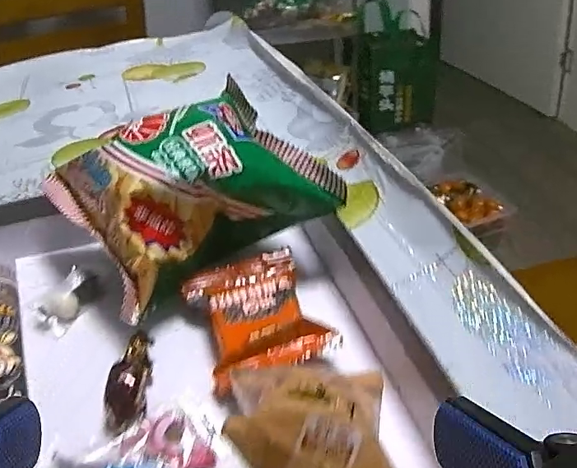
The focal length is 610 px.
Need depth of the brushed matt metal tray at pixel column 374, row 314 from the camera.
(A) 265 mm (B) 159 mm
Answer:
(A)
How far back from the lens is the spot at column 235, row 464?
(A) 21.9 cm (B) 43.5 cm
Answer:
(A)
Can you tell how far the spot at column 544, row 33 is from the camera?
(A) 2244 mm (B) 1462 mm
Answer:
(A)
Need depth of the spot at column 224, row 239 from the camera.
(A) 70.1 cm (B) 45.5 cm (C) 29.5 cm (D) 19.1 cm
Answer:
(C)
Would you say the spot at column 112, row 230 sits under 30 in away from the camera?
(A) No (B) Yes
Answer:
(B)
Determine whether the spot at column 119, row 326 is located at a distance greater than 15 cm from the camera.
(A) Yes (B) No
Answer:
(A)
